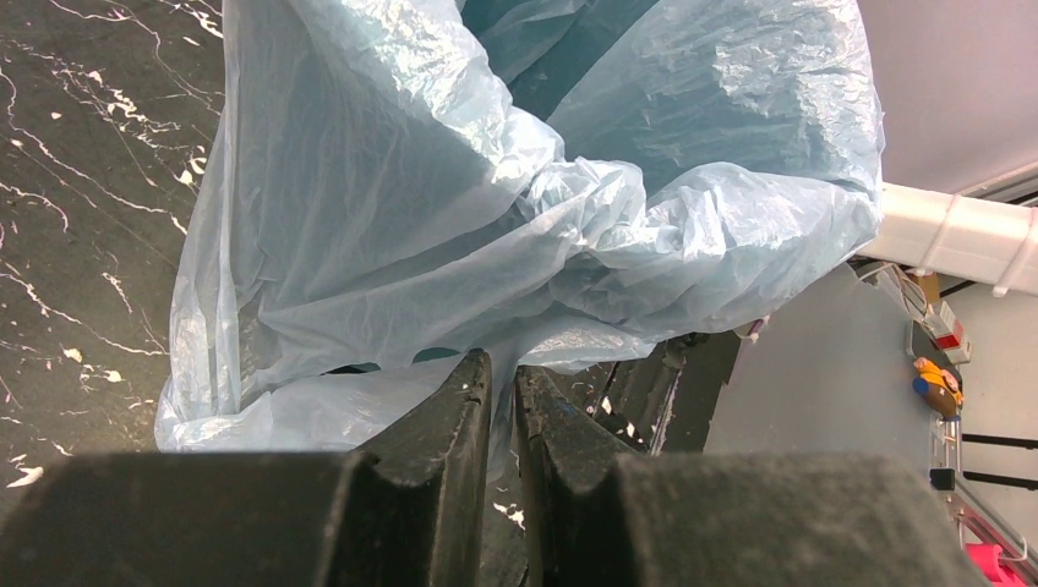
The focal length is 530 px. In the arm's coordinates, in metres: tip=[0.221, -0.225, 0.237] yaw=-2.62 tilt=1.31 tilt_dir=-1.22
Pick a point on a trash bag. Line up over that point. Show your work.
Trash bag: at (405, 237)
Where the gripper would land: (501, 361)
Error right in the image ≈ -0.034 m
Error up in the image ≈ 0.024 m
Image right, in the arm's axes = (cos(yaw), sin(yaw)) = (cos(-2.62), sin(-2.62)) = (-0.867, -0.498)
Image up, in the arm's axes = (-sin(yaw), cos(yaw)) = (0.498, -0.867)
Move = error right × image right + error up × image up = -0.034 × (-0.867, -0.498) + 0.024 × (0.498, -0.867) = (0.041, -0.004) m
New position = tip + move = (0.221, -0.225) + (0.041, -0.004) = (0.262, -0.229) m
Length of the move = √(0.041² + (-0.004)²) = 0.041 m
Lined up already (within 0.02 m)? 0.041 ≥ 0.02, so no
